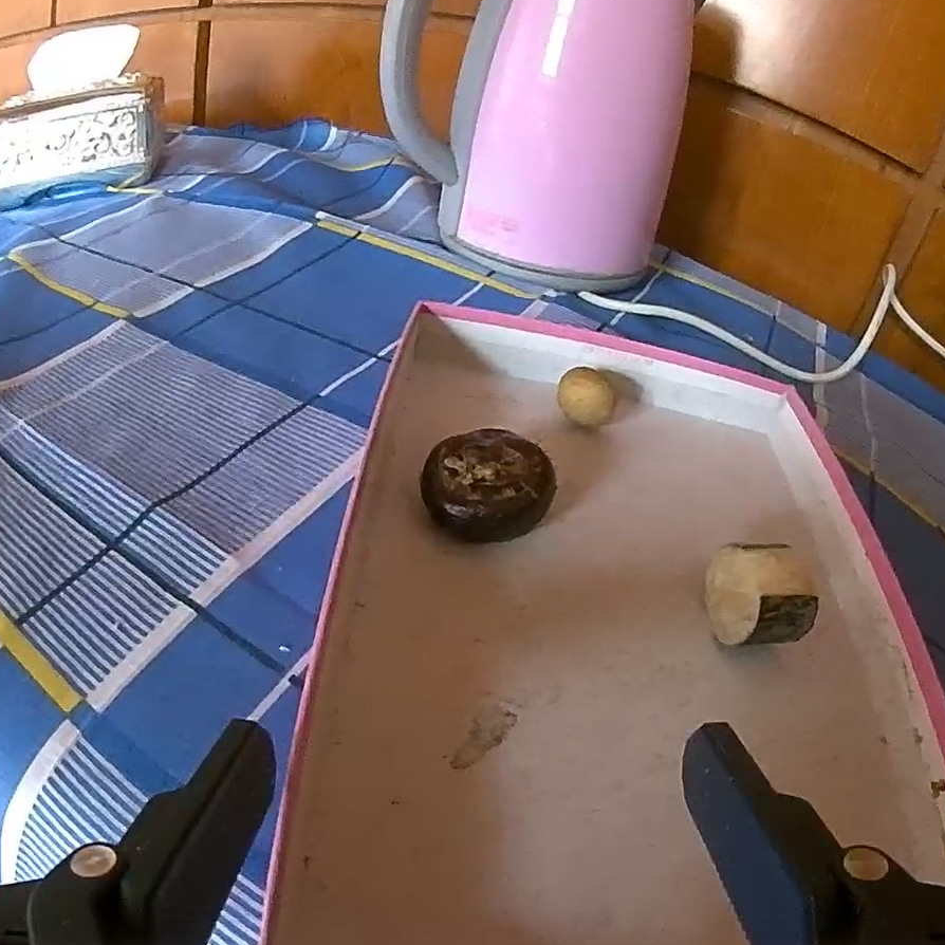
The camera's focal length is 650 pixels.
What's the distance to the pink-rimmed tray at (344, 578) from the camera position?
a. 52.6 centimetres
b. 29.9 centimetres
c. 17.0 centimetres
c.
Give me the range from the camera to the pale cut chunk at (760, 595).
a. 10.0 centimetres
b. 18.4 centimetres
b.
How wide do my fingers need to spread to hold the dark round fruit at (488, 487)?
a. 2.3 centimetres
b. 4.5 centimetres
b.
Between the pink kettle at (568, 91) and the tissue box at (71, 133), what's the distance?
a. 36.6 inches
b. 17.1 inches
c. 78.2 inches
b.
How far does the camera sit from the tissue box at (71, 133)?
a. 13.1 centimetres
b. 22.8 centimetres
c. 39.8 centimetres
c.
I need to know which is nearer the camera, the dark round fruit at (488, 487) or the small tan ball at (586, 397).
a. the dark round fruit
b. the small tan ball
a.
